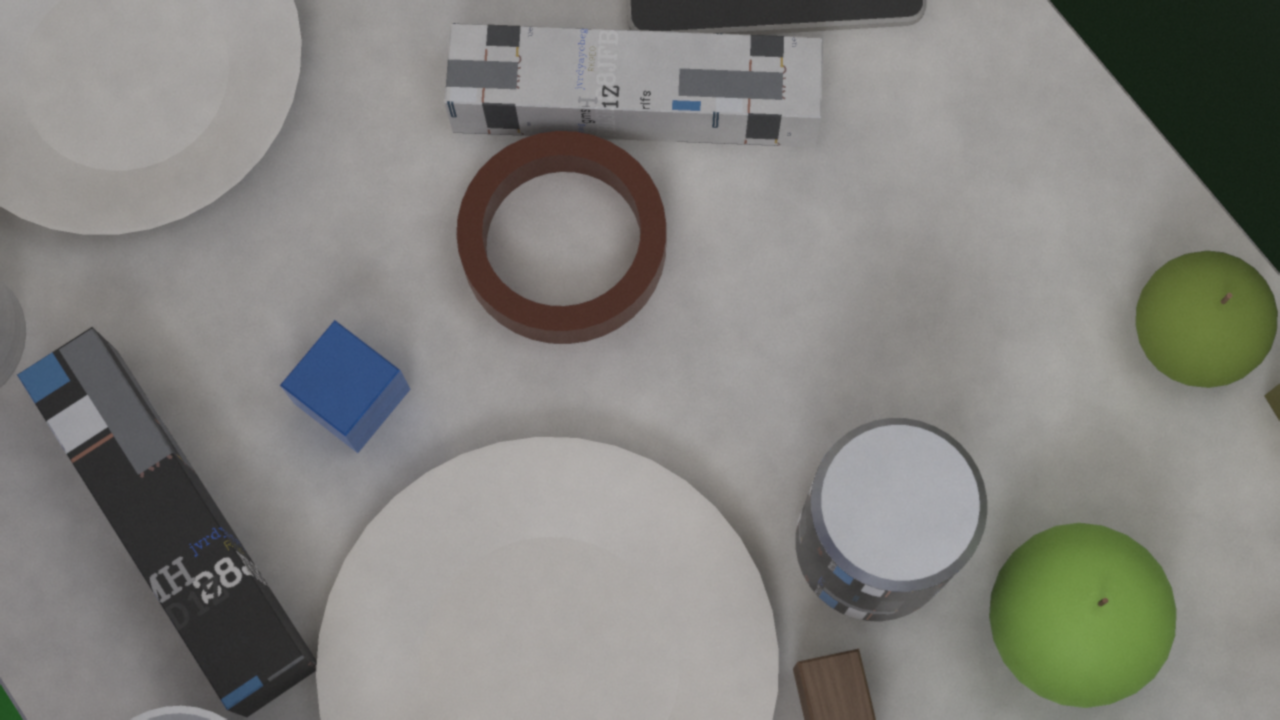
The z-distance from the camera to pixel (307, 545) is 93.1 cm.
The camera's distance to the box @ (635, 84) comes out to 94.4 cm.
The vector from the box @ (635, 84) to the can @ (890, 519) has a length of 25.7 cm.
